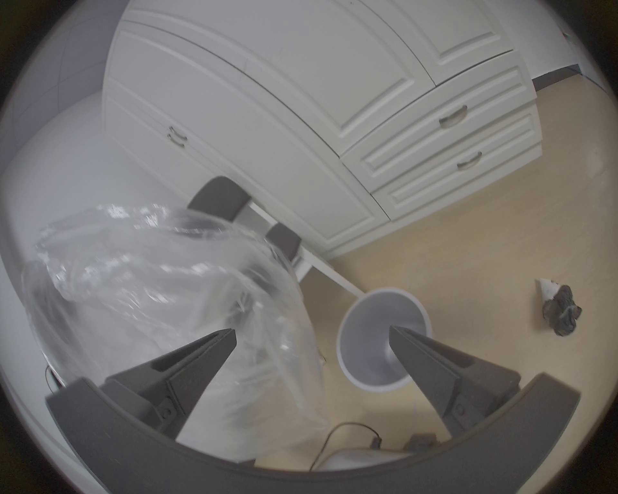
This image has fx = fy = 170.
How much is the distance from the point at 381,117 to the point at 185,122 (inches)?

Around 29.9 inches

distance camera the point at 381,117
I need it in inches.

Around 16.1 inches

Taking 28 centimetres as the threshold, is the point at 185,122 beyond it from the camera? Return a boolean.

True

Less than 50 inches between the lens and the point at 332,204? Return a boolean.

True

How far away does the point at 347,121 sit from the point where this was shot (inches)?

Around 17.5 inches

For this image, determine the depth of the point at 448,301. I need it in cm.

Around 41.3 centimetres

